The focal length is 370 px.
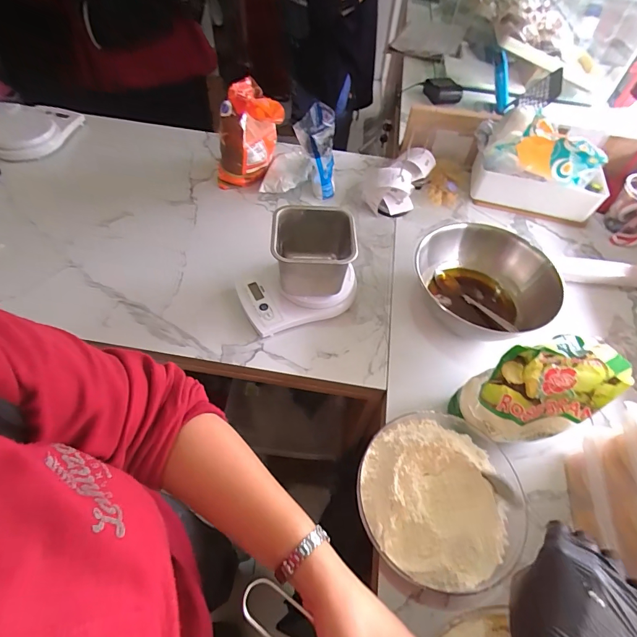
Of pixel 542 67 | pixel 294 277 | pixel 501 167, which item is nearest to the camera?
pixel 294 277

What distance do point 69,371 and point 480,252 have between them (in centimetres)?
56.6

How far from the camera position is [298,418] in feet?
2.839

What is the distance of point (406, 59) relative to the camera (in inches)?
42.15

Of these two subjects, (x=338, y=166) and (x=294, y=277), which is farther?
(x=338, y=166)

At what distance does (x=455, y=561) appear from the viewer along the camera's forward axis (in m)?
0.382

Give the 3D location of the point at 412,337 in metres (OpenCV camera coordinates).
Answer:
(0.151, 0.031, 0.592)

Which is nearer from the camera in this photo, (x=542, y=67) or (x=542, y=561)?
(x=542, y=561)

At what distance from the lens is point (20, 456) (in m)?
0.183

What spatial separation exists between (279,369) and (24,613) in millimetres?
391

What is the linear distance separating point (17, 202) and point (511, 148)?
94.0 centimetres

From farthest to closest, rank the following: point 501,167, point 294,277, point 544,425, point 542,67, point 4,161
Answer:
point 542,67 > point 4,161 > point 501,167 > point 294,277 > point 544,425

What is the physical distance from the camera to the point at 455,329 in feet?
1.894

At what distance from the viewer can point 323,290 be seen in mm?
562

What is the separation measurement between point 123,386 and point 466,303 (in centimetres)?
52.1

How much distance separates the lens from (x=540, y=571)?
282mm

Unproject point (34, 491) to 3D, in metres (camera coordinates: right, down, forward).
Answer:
(-0.141, 0.086, 0.183)

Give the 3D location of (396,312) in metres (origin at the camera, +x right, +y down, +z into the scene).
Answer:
(0.128, -0.010, 0.609)

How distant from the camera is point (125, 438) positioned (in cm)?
29.8

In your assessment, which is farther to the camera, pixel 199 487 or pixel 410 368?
pixel 410 368

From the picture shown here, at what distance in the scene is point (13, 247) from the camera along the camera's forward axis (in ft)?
2.090

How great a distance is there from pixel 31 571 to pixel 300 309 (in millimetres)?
435

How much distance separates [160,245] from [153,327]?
173mm
